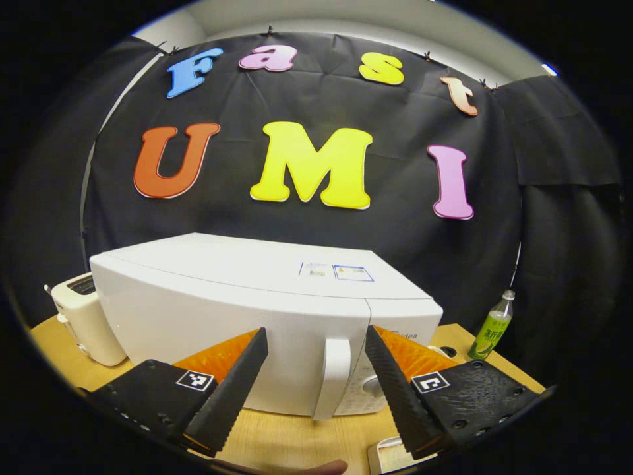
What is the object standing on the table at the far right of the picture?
A plastic drink bottle
Need depth of the surface at x=422, y=260 from the camera. Give it in cm. Just the number.
63.0
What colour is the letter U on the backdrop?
Reddish orange
Say how far the surface at x=312, y=324 is from the surface at x=470, y=138. Give it in cm. Just the number.
93.1
Which is nearer to us in this shot, the white microwave at x=219, y=310 or the surface at x=470, y=138?
white microwave at x=219, y=310
Say the depth of the surface at x=312, y=324. Give it in cm. Just the number.
16.3
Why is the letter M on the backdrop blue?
The letter M is yellow, not blue.
